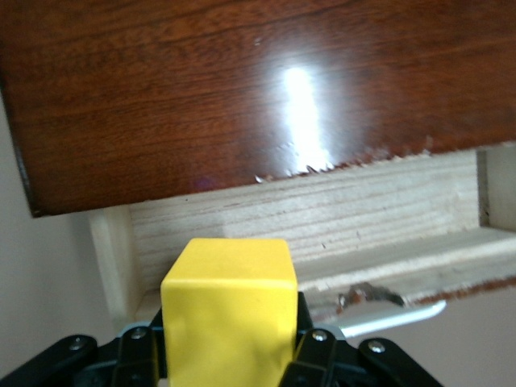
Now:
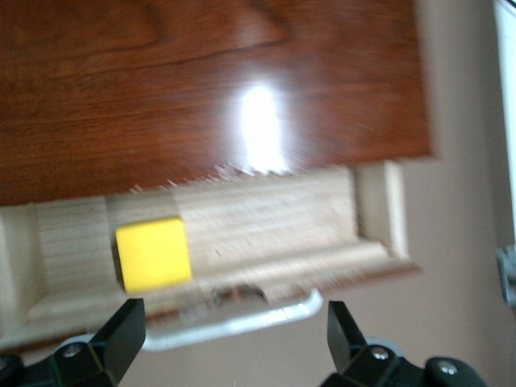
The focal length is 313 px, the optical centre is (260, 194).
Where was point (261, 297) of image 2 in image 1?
[394, 300]
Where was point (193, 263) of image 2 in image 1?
[298, 258]
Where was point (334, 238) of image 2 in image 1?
[455, 227]
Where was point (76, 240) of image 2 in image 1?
[172, 235]
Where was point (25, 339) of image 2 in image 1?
hidden
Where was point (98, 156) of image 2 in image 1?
[222, 140]
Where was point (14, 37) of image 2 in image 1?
out of view
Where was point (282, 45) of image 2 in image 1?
out of view
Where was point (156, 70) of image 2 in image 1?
[287, 25]
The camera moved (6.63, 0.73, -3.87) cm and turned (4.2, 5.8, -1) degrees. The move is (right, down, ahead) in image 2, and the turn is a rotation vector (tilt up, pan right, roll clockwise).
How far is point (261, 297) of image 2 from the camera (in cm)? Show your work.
In image 1: (394, 300)
Lens distortion: small
Corrected for the turn = (394, 300) rotated by (-4.2, -5.8, 1) degrees = (359, 324)
Parallax in x = 359 - 261 = 98 px
Pixels from centre = 359 - 260 = 99 px
Depth = (focal length * move right - pixels from centre * move ahead) / parallax = (313 * 6.63 - 99 * (-3.87)) / 98 = (2075.19 - (-383.13)) / 98 = 2458.32 / 98 = 25.1 cm
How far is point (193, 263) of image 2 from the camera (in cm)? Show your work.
In image 1: (298, 258)
Lens distortion: small
Corrected for the turn = (298, 258) rotated by (-4.2, -5.8, 1) degrees = (265, 282)
Parallax in x = 265 - 193 = 72 px
Pixels from centre = 265 - 260 = 5 px
Depth = (focal length * move right - pixels from centre * move ahead) / parallax = (313 * 6.63 - 5 * (-3.87)) / 72 = (2075.19 - (-19.35)) / 72 = 2094.54 / 72 = 29.1 cm
